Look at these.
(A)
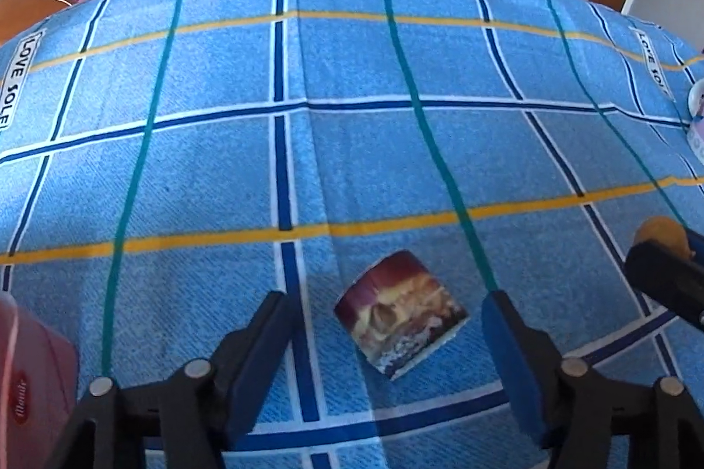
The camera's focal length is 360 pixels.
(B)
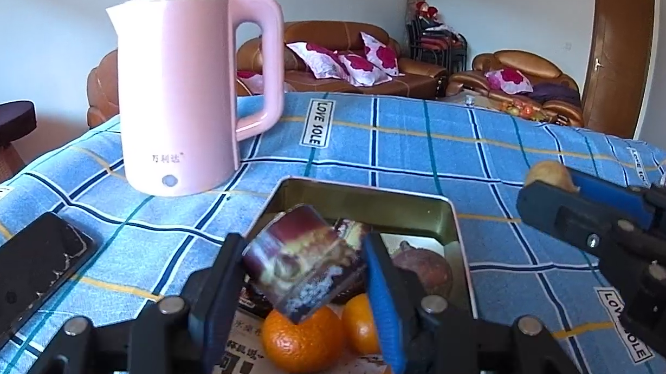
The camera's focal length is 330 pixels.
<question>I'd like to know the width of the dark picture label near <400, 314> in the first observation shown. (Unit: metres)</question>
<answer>Roughly 0.032 meters</answer>
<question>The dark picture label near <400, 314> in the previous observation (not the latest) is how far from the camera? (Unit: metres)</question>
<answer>Roughly 0.096 meters</answer>
